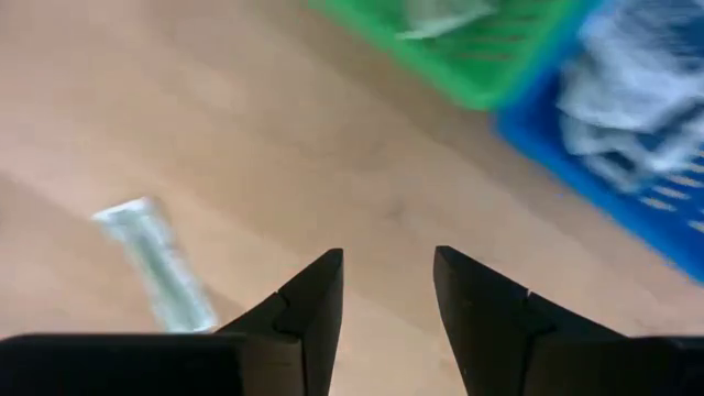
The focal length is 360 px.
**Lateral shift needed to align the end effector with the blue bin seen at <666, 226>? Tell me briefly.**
10.9 cm right, approximately.

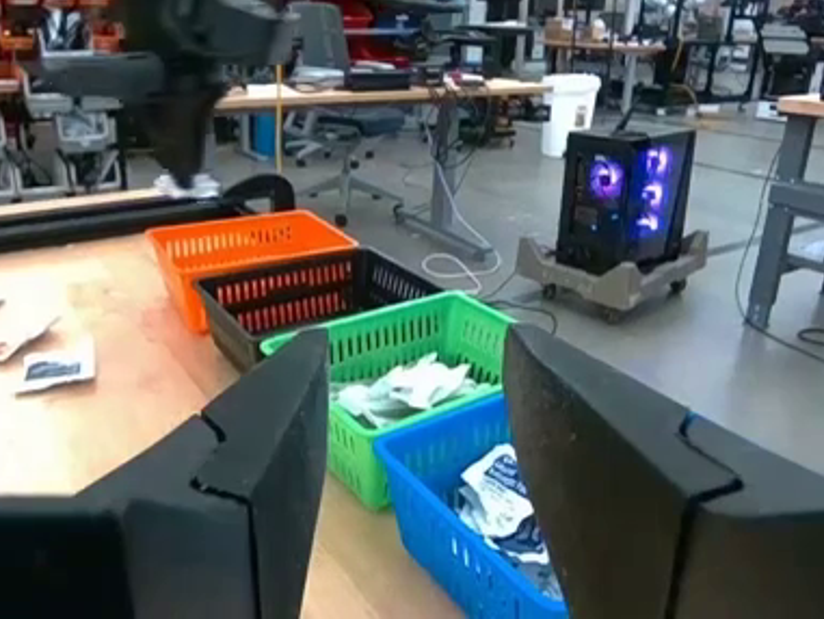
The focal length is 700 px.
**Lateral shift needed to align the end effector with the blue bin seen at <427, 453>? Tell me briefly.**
2.7 cm right, approximately.

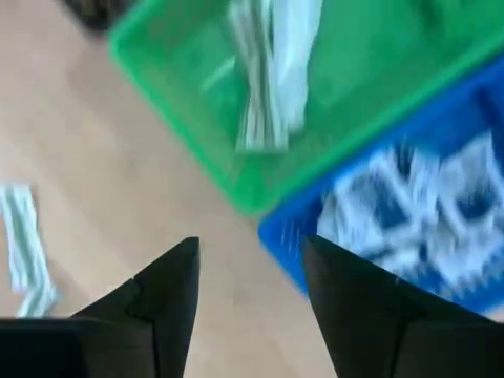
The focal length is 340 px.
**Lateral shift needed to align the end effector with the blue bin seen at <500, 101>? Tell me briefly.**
14.3 cm right, approximately.

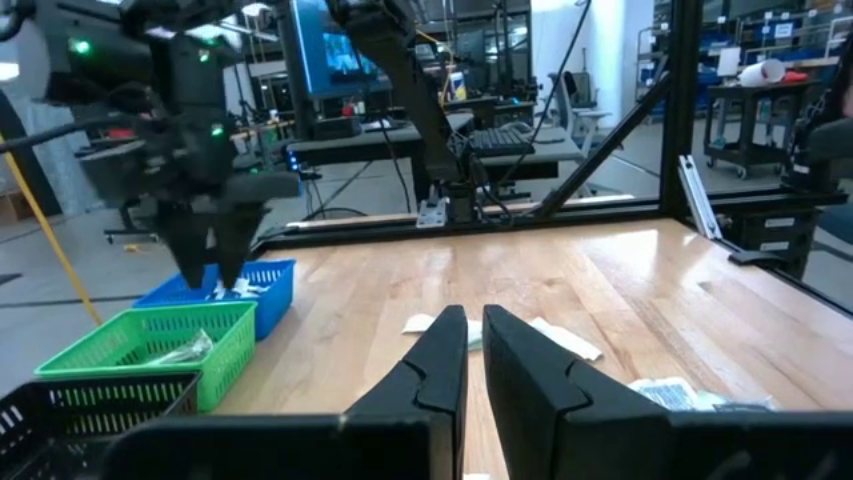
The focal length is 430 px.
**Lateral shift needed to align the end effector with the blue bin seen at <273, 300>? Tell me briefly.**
19.1 cm left, approximately.

